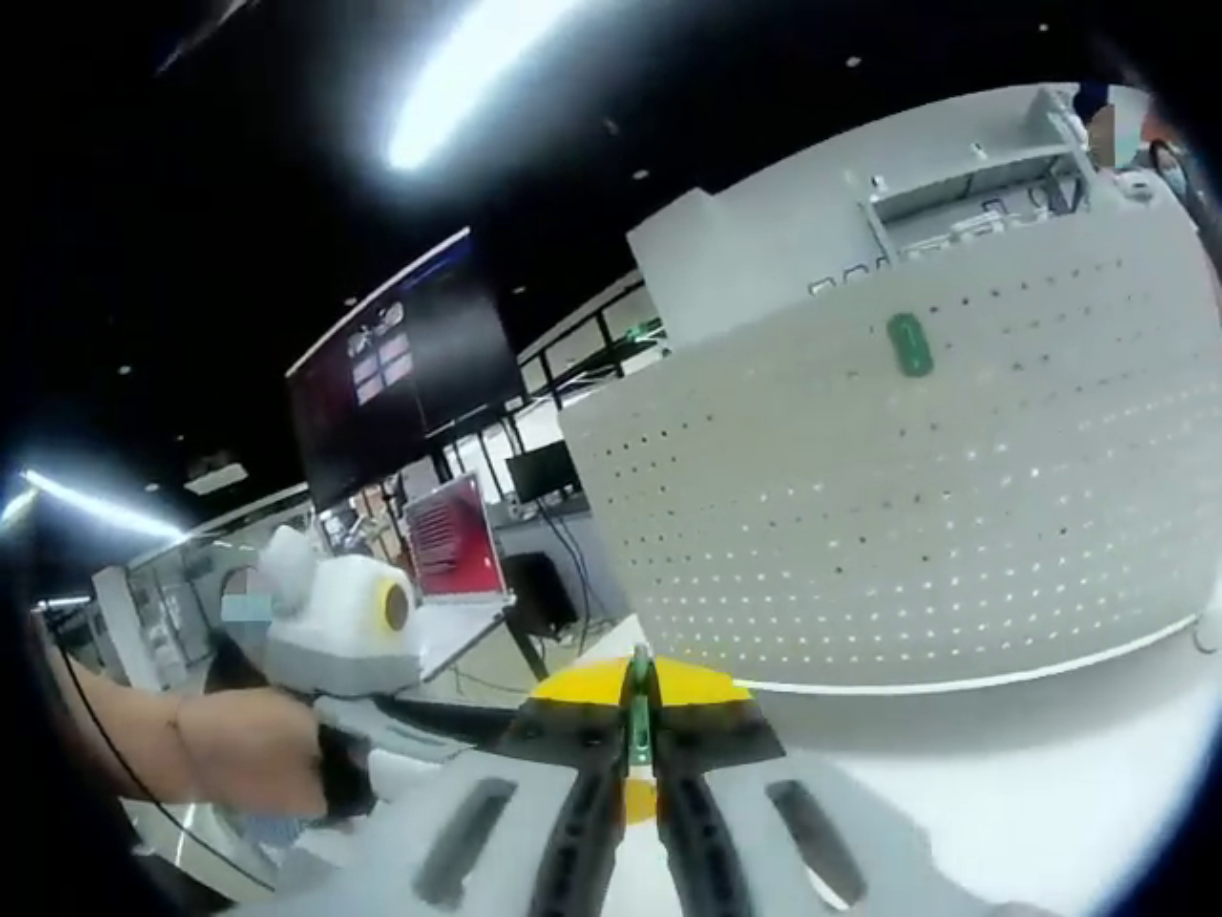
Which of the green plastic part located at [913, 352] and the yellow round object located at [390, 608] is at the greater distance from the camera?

The green plastic part.

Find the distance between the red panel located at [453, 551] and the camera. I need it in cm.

75.4 cm.

